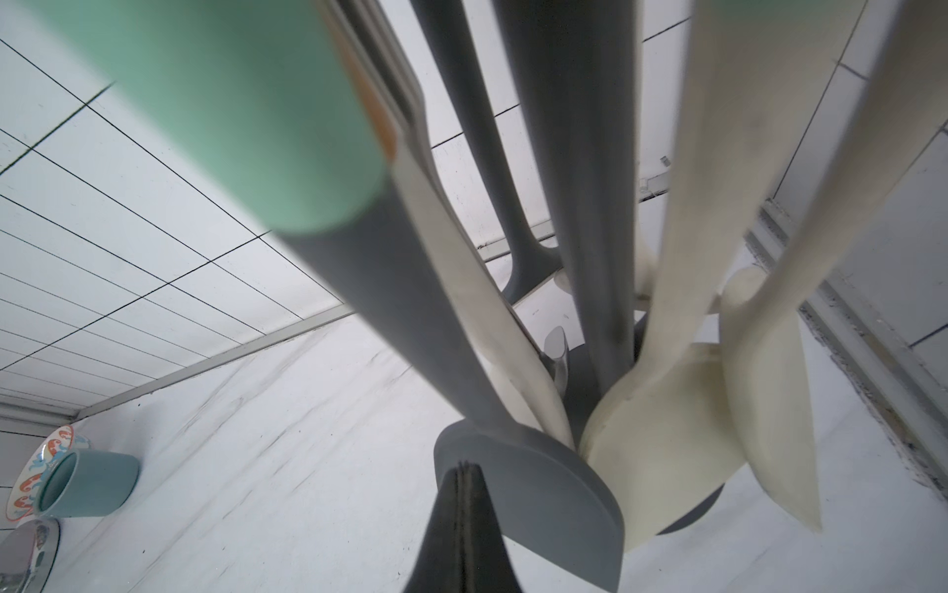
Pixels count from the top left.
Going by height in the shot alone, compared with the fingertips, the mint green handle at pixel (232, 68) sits higher.
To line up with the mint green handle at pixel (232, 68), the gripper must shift left.
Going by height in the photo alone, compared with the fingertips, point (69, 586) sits lower.
